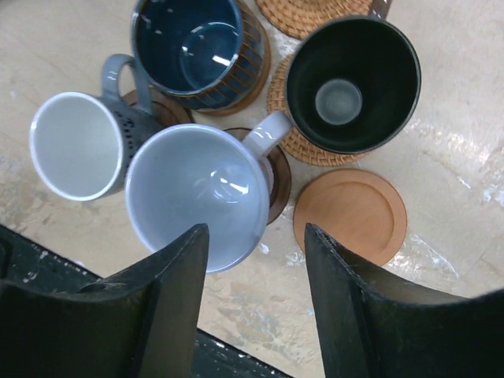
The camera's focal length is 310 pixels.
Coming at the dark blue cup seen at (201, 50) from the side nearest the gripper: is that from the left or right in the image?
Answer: Right
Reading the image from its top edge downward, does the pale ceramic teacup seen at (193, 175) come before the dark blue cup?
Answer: No
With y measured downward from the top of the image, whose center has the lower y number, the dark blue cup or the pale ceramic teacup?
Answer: The dark blue cup
